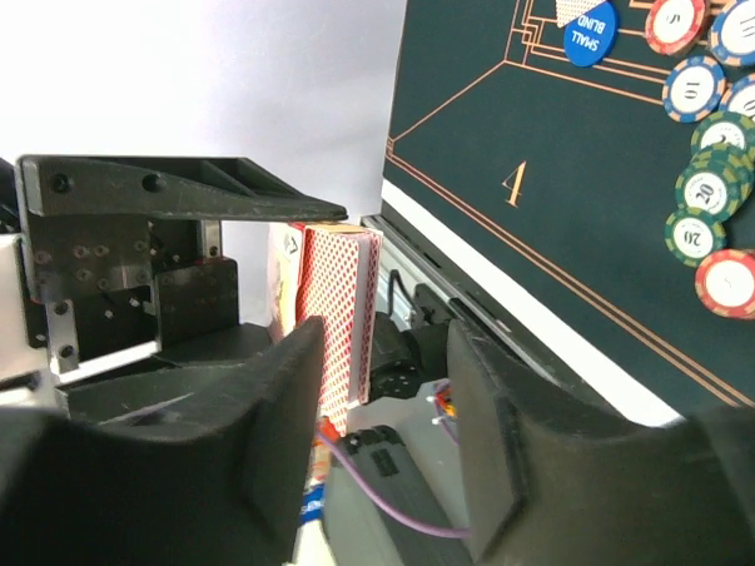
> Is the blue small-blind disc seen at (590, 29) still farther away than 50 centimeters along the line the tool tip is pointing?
nope
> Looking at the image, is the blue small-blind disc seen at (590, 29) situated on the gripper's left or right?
right
